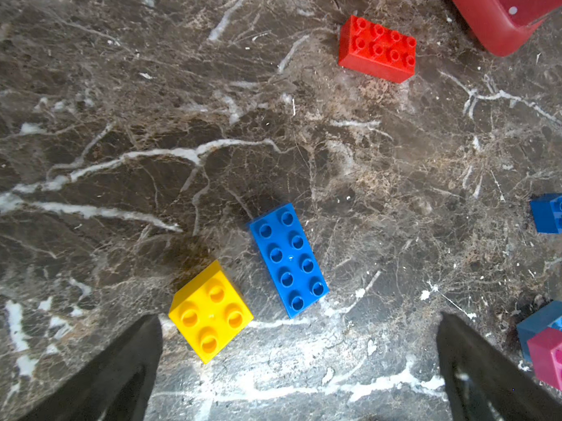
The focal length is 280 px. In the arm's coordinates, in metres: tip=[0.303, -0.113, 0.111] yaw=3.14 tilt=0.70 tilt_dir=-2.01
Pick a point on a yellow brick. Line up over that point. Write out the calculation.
Yellow brick: at (209, 315)
Going straight down, the gripper lands at: (249, 275)
Offset right in the image: about -0.027 m
Offset up in the image: about -0.010 m
Image right, in the arm's axes = (cos(yaw), sin(yaw)) = (cos(3.14), sin(3.14)) = (-1.000, 0.002)
Image up, in the arm's axes = (-sin(yaw), cos(yaw)) = (-0.002, -1.000)
Move = offset right * image right + offset up * image up = -0.027 * (-1.000, 0.002) + (-0.010) * (-0.002, -1.000) = (0.027, 0.010) m
Target = tip + move = (0.303, -0.113) + (0.027, 0.010) = (0.330, -0.103) m
Distance to move = sqrt(0.027^2 + 0.010^2) = 0.029 m
Lined up already (within 0.02 m)? 0.029 >= 0.02, so no
